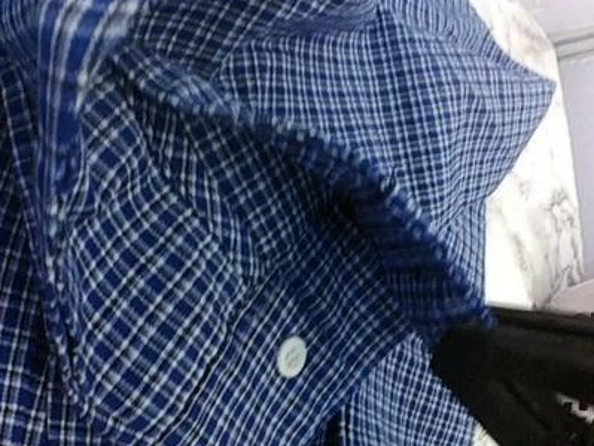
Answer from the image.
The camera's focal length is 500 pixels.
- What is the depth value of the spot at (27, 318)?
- About 109 millimetres
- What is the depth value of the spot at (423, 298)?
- About 126 millimetres
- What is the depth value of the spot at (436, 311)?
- About 122 millimetres
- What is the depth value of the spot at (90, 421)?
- About 109 millimetres
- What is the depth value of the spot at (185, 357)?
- About 120 millimetres
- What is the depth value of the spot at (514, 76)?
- About 248 millimetres
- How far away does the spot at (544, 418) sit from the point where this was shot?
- About 109 millimetres
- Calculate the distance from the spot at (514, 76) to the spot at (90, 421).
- About 253 millimetres
